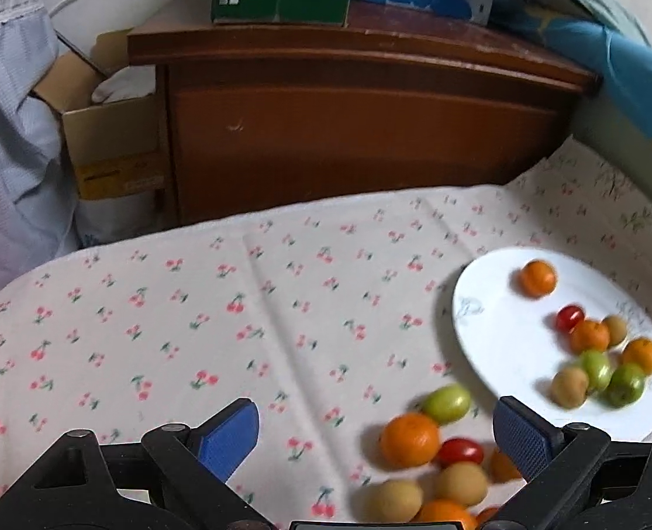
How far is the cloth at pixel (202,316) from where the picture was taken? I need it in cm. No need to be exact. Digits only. 30
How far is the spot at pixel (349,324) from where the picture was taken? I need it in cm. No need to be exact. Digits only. 31
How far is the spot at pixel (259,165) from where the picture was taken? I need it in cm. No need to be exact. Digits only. 43
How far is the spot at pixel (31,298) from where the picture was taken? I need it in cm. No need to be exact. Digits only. 29
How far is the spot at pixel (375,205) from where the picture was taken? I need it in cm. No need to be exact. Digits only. 42
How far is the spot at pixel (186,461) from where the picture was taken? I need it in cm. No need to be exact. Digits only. 8
